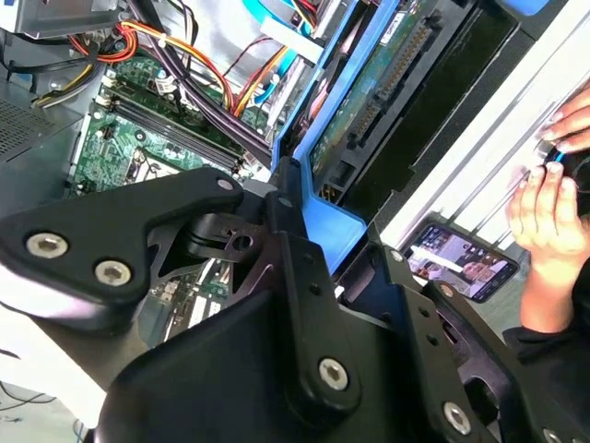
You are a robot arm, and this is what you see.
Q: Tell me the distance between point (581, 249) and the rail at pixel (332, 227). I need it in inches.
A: 16.5 inches
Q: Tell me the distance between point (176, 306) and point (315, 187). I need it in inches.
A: 13.9 inches
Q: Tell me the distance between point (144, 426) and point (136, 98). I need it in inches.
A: 13.5 inches
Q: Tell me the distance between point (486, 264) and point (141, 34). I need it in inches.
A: 19.0 inches
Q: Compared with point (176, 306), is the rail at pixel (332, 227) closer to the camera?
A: Yes
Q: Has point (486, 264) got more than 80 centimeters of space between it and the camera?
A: No
